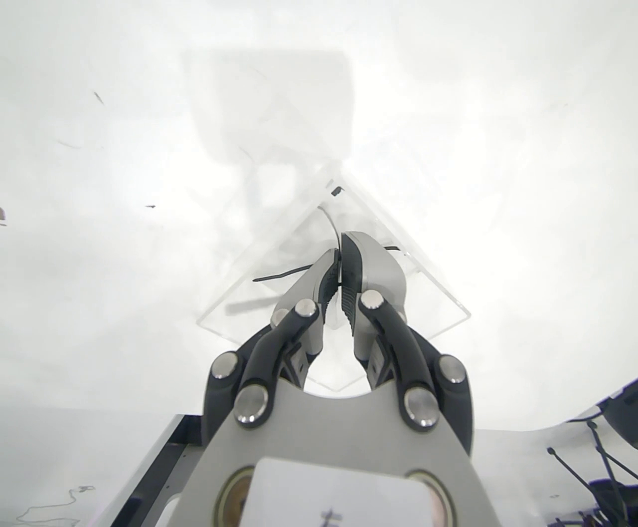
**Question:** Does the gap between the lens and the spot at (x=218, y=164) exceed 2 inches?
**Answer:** Yes

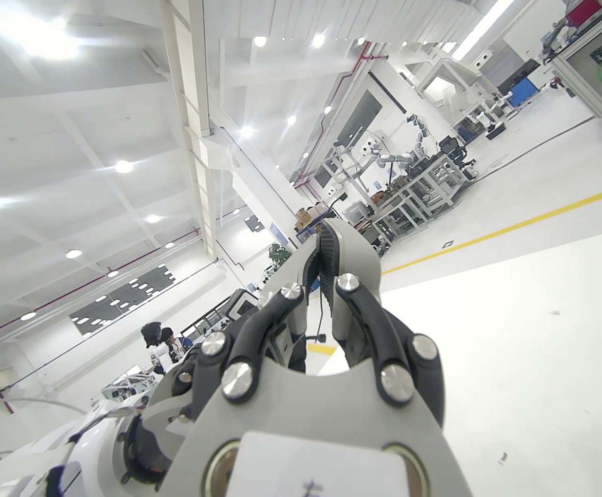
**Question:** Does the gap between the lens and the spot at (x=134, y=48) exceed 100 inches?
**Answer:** Yes

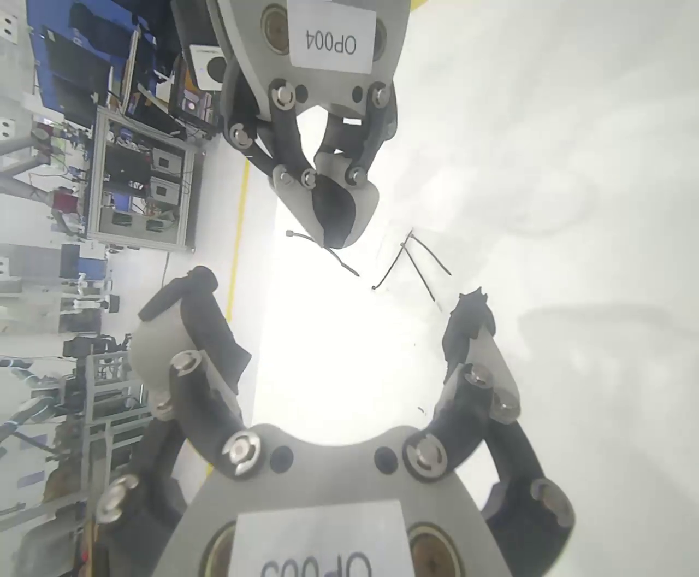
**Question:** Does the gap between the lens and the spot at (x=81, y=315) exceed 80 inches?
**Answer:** Yes

